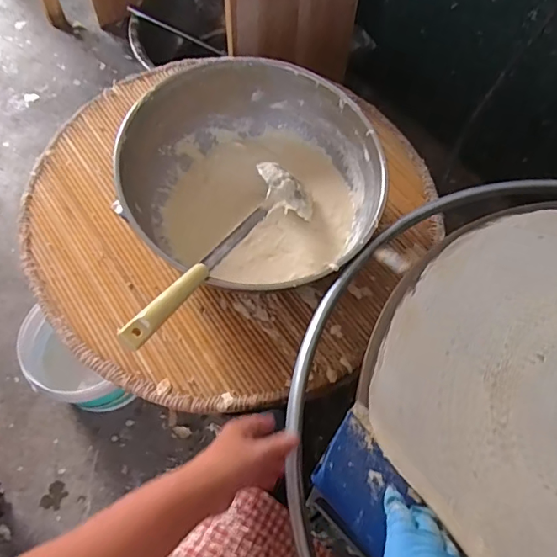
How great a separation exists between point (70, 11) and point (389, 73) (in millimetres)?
993

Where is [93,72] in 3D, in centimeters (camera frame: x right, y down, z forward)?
(-54.8, -61.1, 147.8)

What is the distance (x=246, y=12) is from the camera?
0.945 metres

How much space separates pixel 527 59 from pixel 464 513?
3.224 feet

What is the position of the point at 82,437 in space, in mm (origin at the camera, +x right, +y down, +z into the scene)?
(-406, 328, 1029)

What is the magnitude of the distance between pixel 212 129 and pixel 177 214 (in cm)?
15.5

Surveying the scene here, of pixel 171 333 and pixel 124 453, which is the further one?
pixel 124 453

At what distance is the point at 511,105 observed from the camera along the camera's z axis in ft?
3.773

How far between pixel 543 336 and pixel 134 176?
0.542m

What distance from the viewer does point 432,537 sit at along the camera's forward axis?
367 millimetres

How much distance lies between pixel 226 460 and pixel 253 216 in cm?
31.6

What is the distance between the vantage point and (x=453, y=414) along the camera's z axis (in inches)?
19.55

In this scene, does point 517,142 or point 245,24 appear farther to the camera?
point 517,142

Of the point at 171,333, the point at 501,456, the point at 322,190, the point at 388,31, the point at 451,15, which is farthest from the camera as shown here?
the point at 388,31

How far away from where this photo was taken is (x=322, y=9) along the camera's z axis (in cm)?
107.6

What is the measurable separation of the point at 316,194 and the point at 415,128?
32.88 inches

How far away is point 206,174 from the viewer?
0.755m

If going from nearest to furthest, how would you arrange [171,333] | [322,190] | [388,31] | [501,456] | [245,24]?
[501,456], [171,333], [322,190], [245,24], [388,31]

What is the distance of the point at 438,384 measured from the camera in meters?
0.512

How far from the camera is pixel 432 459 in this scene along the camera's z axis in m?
0.475

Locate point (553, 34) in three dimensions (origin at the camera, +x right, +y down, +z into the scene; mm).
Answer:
(552, -490, 1001)

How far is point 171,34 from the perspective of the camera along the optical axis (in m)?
1.429
